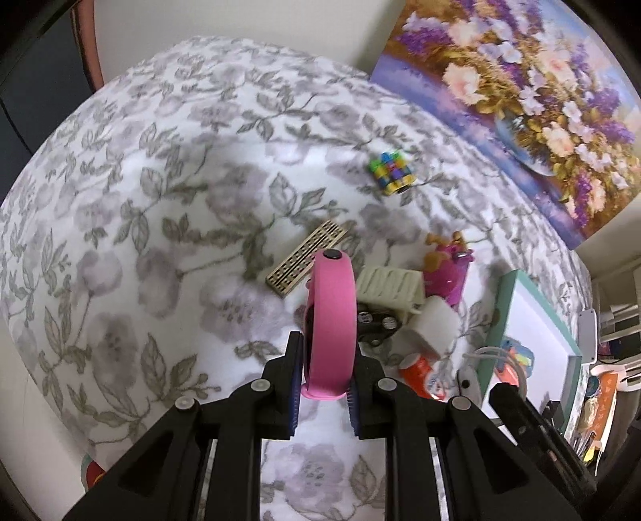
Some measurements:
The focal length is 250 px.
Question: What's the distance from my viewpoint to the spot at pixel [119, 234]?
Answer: around 0.177 m

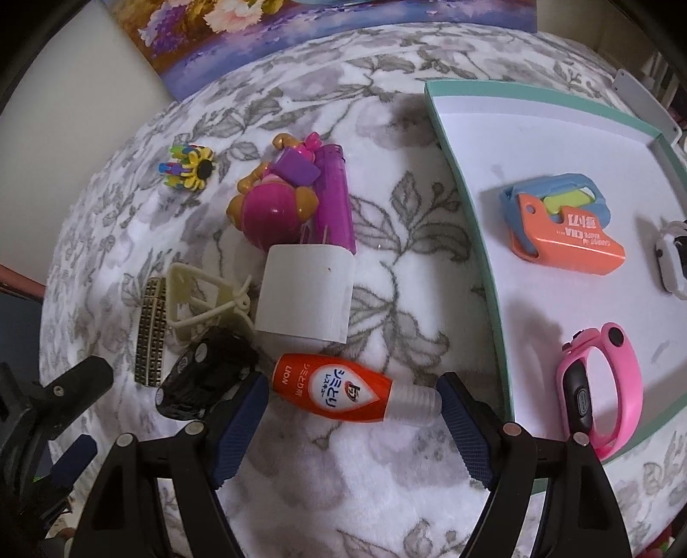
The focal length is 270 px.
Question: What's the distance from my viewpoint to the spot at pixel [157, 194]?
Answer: around 0.195 m

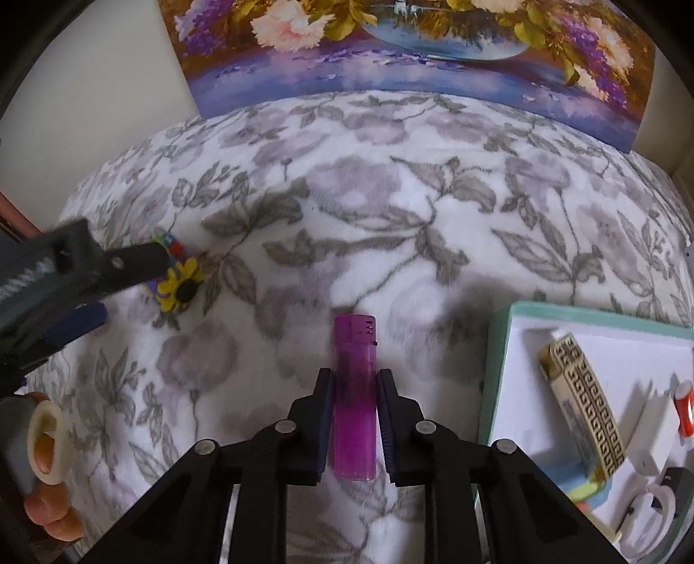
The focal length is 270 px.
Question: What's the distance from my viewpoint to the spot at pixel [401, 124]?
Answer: around 0.185 m

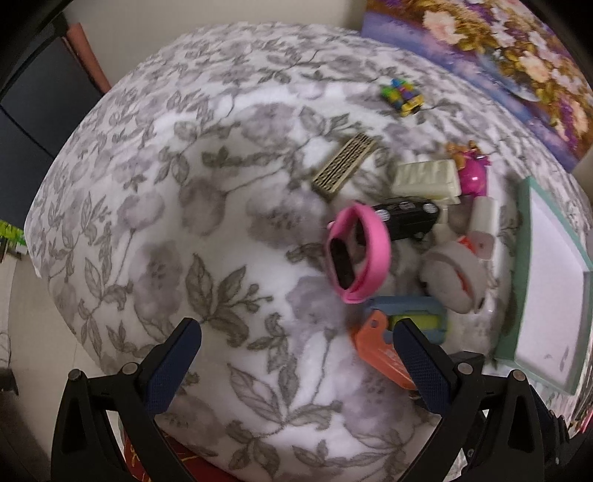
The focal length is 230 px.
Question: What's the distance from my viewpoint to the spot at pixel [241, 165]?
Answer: around 0.193 m

